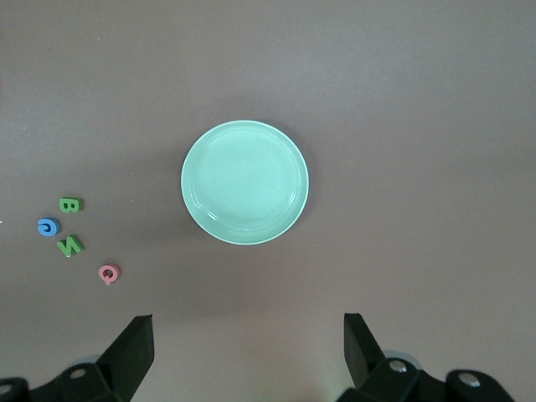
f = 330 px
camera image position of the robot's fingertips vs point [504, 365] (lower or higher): higher
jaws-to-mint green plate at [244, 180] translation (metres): left by 0.026, up by 0.053, forward by 0.367
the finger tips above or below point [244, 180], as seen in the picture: below
